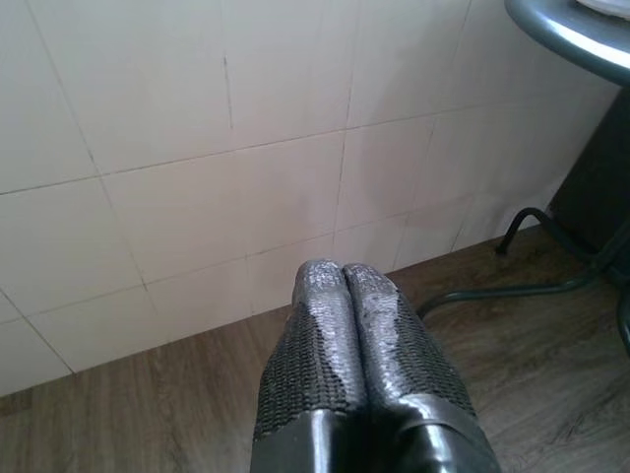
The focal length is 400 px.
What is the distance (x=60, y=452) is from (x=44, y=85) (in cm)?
62.1

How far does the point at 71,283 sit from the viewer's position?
647mm

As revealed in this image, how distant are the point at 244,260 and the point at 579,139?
86.5 cm

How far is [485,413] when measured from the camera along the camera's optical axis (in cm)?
79.7

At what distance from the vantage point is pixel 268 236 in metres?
0.764

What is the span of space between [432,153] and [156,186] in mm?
522

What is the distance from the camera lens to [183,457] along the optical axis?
2.312ft

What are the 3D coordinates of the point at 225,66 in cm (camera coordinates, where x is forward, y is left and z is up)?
(52.0, 12.3, 22.4)

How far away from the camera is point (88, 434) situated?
2.367ft

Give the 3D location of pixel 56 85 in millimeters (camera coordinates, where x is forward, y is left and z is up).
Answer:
(456, 304, 176)

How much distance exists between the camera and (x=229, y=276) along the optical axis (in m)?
0.797

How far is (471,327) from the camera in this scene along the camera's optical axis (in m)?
0.928

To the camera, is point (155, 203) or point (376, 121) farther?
point (376, 121)

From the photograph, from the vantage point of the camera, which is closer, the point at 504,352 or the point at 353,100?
the point at 353,100

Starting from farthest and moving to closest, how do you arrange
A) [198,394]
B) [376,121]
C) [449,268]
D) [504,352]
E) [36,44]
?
[449,268] → [504,352] → [198,394] → [376,121] → [36,44]

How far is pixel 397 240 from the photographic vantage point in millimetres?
953

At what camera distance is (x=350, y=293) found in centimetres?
7.6

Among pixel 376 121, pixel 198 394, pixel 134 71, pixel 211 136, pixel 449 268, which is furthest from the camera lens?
pixel 449 268

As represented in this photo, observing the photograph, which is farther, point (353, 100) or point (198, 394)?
point (198, 394)

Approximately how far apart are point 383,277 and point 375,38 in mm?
587

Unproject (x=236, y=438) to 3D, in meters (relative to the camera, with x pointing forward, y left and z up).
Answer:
(0.733, 0.153, -0.368)

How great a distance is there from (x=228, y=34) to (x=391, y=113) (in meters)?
0.309

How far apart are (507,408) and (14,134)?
3.092 ft
